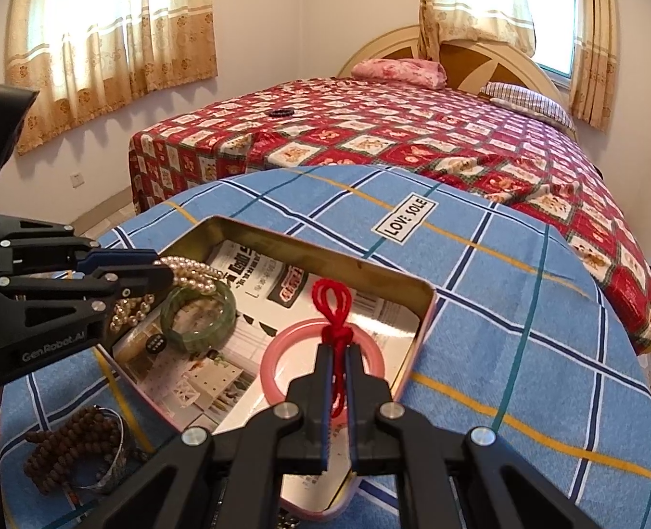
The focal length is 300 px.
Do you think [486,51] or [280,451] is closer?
[280,451]

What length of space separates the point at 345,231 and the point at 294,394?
226 mm

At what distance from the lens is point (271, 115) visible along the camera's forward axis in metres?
0.787

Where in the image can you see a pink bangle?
(274, 359)

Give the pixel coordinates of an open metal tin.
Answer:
(296,246)

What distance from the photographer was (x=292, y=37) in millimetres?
2137

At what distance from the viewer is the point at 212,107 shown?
1.031m

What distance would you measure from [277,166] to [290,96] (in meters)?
0.817

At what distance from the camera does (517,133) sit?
829 mm

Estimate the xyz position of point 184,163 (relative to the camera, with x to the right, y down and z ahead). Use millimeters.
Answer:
(-396, -285, 726)

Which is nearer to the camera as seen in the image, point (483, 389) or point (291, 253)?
point (483, 389)

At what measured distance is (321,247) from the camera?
20.8 centimetres

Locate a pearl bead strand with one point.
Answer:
(195, 270)

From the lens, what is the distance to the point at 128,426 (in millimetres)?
142

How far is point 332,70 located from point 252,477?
2828mm

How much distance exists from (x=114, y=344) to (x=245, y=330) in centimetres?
11.4

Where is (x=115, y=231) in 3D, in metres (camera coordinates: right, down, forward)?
(-0.266, -0.045, 0.303)

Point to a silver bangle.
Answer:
[113, 451]

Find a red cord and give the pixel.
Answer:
(335, 307)

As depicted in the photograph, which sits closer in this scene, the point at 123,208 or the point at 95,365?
the point at 95,365

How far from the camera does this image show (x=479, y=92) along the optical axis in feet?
5.450

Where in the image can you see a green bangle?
(197,319)

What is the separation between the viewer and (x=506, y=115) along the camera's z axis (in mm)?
1161
